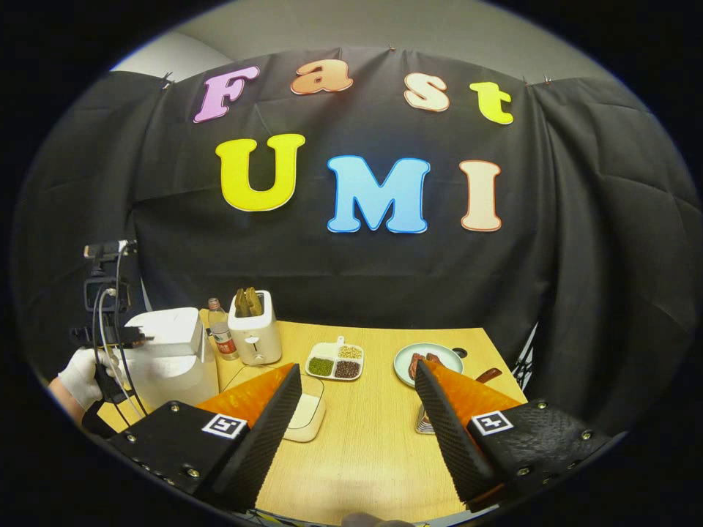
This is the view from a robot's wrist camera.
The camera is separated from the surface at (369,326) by 88.7 cm.
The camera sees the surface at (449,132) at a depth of 67.5 cm.
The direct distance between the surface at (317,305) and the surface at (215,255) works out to 45.9 cm.
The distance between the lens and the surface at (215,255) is 80.7 cm.
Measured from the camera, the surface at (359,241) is 79.7 cm away.
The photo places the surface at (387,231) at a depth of 78.4 cm.
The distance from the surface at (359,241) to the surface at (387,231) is 10.2 cm.
